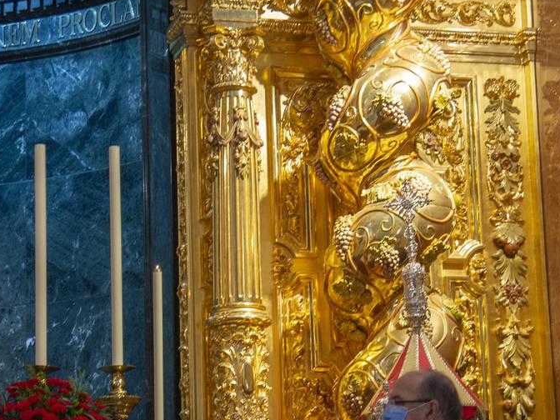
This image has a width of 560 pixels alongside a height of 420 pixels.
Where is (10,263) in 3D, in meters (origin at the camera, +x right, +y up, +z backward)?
(-1.73, -0.35, -10.33)

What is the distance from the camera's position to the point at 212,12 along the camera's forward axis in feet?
28.0

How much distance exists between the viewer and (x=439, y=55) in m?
8.42

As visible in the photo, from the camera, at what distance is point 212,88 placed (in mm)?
8518

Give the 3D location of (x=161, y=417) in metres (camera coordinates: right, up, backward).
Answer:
(-0.54, -0.94, -7.32)

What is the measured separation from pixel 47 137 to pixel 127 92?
722 mm

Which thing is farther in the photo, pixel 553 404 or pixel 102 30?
pixel 102 30

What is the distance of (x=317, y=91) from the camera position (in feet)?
29.0

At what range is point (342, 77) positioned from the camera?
8603 mm

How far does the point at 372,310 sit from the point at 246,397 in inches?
30.8

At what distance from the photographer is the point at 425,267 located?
8276 millimetres

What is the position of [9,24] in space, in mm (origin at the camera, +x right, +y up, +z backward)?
(-1782, 1222, -10564)

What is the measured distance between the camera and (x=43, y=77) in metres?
10.5

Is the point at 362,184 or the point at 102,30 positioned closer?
the point at 362,184

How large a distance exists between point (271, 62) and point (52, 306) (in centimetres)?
246

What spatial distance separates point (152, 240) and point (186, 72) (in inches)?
40.0

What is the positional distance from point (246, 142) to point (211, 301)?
850 mm

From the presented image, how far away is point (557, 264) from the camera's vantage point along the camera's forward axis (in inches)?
347

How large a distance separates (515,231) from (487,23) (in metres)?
1.19

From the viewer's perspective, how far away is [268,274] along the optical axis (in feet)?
27.8
